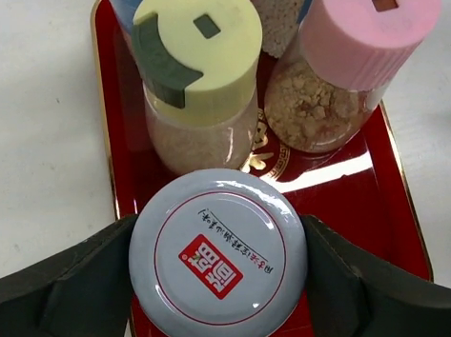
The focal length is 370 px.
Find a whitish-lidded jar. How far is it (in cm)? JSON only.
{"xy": [196, 29], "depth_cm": 13.1}
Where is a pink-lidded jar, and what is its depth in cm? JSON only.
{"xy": [375, 9], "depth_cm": 13.7}
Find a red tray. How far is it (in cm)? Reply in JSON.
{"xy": [354, 187], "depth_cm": 23.2}
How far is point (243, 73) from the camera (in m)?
0.13
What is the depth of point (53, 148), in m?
0.23
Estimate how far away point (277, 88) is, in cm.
20.5
